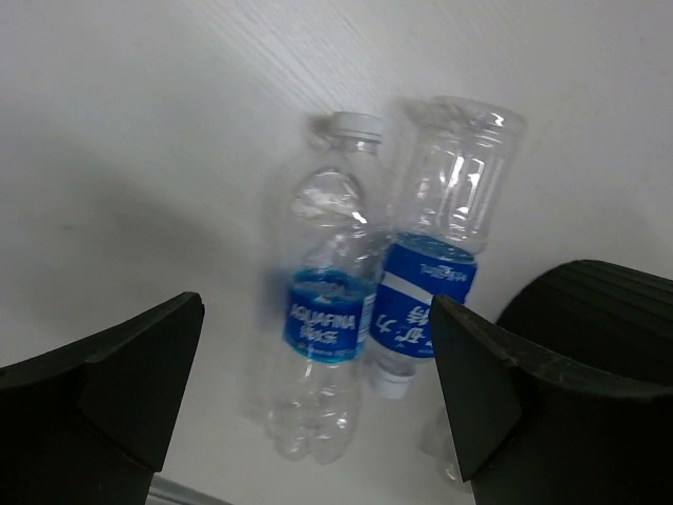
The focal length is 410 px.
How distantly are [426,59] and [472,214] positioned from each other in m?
0.118

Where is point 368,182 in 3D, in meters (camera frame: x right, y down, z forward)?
(0.028, -0.051, 0.285)

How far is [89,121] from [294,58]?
122 millimetres

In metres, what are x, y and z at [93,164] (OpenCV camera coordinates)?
(-0.135, -0.053, 0.235)

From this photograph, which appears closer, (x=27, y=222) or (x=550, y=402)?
(x=550, y=402)

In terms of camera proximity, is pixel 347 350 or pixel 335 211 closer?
pixel 347 350

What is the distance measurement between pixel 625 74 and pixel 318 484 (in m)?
0.421

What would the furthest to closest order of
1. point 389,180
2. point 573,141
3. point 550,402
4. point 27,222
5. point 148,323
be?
point 573,141, point 389,180, point 27,222, point 148,323, point 550,402

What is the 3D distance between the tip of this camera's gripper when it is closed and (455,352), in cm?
5.3

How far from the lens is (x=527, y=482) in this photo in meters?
0.077

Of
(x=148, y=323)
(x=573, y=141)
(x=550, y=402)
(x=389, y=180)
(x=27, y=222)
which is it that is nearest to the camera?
(x=550, y=402)

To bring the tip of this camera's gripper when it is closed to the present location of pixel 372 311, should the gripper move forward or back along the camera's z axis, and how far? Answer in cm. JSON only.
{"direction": "forward", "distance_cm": 12.9}

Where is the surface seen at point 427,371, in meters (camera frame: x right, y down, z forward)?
(0.086, 0.100, 0.357)

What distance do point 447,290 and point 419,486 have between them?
253 millimetres

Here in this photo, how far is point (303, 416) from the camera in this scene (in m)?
0.335

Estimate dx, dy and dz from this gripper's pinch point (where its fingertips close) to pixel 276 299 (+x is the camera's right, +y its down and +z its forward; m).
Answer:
(-0.032, 0.014, 0.145)

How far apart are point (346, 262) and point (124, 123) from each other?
0.544 feet

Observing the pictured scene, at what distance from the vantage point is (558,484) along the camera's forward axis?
0.068m

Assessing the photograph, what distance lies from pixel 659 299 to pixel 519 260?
3.81 inches

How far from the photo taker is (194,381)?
29.8 centimetres

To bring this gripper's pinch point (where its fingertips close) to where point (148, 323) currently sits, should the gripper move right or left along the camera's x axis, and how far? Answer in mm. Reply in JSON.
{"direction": "left", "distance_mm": 43}

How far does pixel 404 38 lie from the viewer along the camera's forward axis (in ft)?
0.853

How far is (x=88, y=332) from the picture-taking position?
0.872 ft

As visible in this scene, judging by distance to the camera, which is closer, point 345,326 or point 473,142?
point 345,326

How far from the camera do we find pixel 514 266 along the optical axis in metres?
0.346

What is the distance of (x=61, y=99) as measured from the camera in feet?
0.723

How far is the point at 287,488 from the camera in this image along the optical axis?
1.172ft
